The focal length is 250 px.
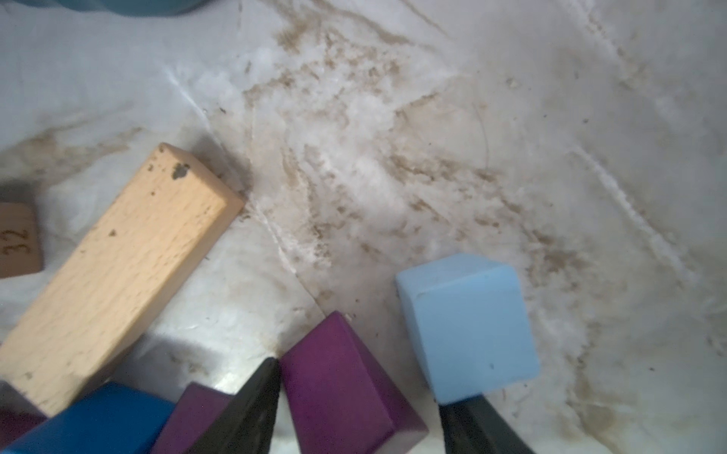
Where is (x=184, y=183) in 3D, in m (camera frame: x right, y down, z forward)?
(-0.056, -0.013, 0.082)

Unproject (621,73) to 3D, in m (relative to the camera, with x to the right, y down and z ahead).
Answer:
(0.102, -0.055, 0.099)

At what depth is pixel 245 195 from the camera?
0.10 metres

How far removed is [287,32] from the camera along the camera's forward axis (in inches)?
3.84

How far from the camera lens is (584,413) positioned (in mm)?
99

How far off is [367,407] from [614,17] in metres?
0.16

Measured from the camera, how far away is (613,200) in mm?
99

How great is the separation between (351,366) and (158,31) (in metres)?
0.13

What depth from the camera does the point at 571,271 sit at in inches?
3.89

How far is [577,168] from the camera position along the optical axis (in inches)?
3.88

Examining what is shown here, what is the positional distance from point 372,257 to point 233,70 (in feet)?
0.28

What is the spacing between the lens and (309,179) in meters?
0.10

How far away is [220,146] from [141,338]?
0.246 feet

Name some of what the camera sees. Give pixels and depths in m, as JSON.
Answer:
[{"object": "purple brick", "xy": [338, 385], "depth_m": 0.079}]

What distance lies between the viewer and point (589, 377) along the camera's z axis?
99 mm
